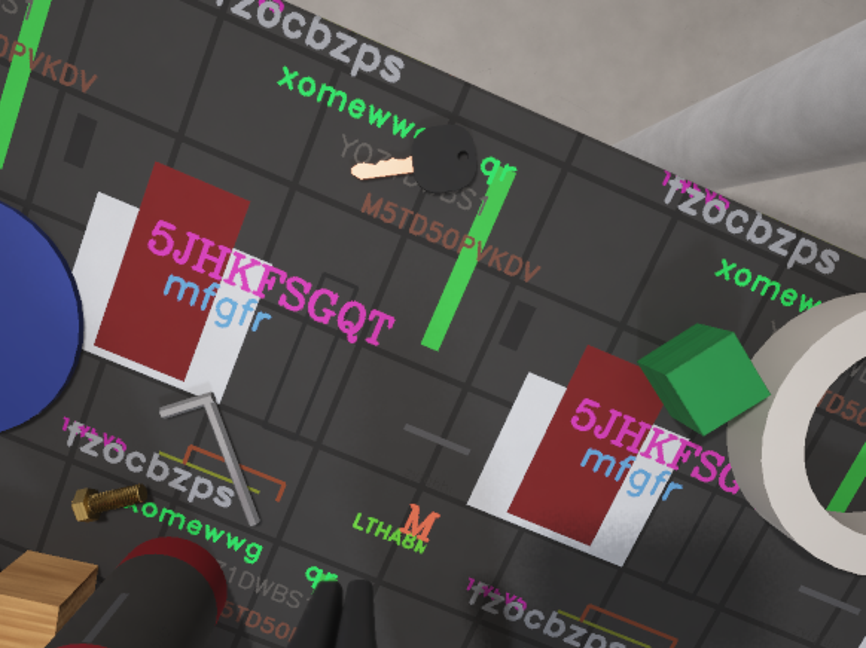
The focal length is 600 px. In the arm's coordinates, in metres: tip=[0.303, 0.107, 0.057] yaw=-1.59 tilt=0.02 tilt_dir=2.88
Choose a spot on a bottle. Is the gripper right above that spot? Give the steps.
Bottle: pixel (128, 638)
Spot straight below the gripper: (374, 412)
Gap right in the image: about -0.077 m
Gap up in the image: about -0.056 m
Image right, in the arm's axes = (cos(yaw), sin(yaw)) = (cos(-1.59), sin(-1.59)) = (-0.019, -1.000)
Image up, in the arm's axes = (-sin(yaw), cos(yaw)) = (1.000, -0.019)
Move = gap right * image right + gap up * image up = -0.077 * (-0.019, -1.000) + (-0.056) * (1.000, -0.019) = (-0.055, 0.078) m
New position = tip + move = (0.303, 0.107) + (-0.055, 0.078) = (0.248, 0.185) m
Distance to move = sqrt((-0.055)^2 + 0.078^2) = 0.095 m
Lined up (within 0.02 m)? 0.095 >= 0.02, so no
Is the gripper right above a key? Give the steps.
Key: pixel (432, 161)
Spot straight below the gripper: (374, 412)
Gap right in the image: about 0.024 m
Gap up in the image: about 0.097 m
Image right, in the arm's axes = (cos(yaw), sin(yaw)) = (cos(-1.59), sin(-1.59)) = (-0.019, -1.000)
Image up, in the arm's axes = (-sin(yaw), cos(yaw)) = (1.000, -0.019)
Move = gap right * image right + gap up * image up = 0.024 * (-0.019, -1.000) + 0.097 * (1.000, -0.019) = (0.097, -0.026) m
New position = tip + move = (0.303, 0.107) + (0.097, -0.026) = (0.400, 0.081) m
Distance to move = sqrt(0.097^2 + (-0.026)^2) = 0.100 m
Lined up (within 0.02 m)? 0.100 >= 0.02, so no
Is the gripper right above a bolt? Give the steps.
Bolt: pixel (106, 501)
Spot straight below the gripper: (374, 412)
Gap right in the image: about -0.108 m
Gap up in the image: about -0.034 m
Image right, in the arm's axes = (cos(yaw), sin(yaw)) = (cos(-1.59), sin(-1.59)) = (-0.019, -1.000)
Image up, in the arm's axes = (-sin(yaw), cos(yaw)) = (1.000, -0.019)
Move = gap right * image right + gap up * image up = -0.108 * (-0.019, -1.000) + (-0.034) * (1.000, -0.019) = (-0.032, 0.109) m
New position = tip + move = (0.303, 0.107) + (-0.032, 0.109) = (0.271, 0.216) m
Distance to move = sqrt((-0.032)^2 + 0.109^2) = 0.114 m
Lined up (within 0.02 m)? 0.114 >= 0.02, so no
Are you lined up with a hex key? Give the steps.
Hex key: pixel (222, 442)
Spot straight below the gripper: (374, 412)
Gap right in the image: about -0.062 m
Gap up in the image: about -0.011 m
Image right, in the arm's axes = (cos(yaw), sin(yaw)) = (cos(-1.59), sin(-1.59)) = (-0.019, -1.000)
Image up, in the arm's axes = (-sin(yaw), cos(yaw)) = (1.000, -0.019)
Move = gap right * image right + gap up * image up = -0.062 * (-0.019, -1.000) + (-0.011) * (1.000, -0.019) = (-0.010, 0.062) m
New position = tip + move = (0.303, 0.107) + (-0.010, 0.062) = (0.293, 0.169) m
Distance to move = sqrt((-0.010)^2 + 0.062^2) = 0.063 m
Lined up (within 0.02 m)? 0.063 >= 0.02, so no
